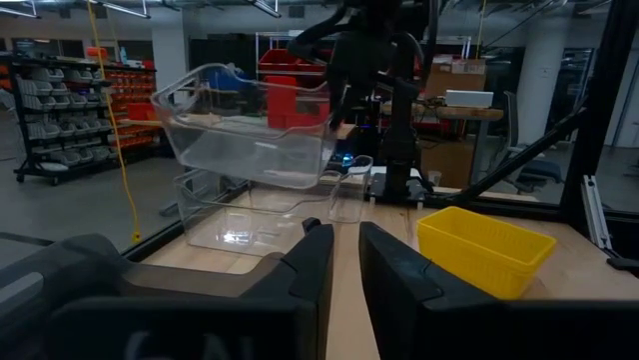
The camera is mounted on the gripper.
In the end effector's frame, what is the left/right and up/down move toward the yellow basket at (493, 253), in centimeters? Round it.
20 centimeters to the right, 16 centimeters down
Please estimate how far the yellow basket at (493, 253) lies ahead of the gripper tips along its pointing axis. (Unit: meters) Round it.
0.24 meters
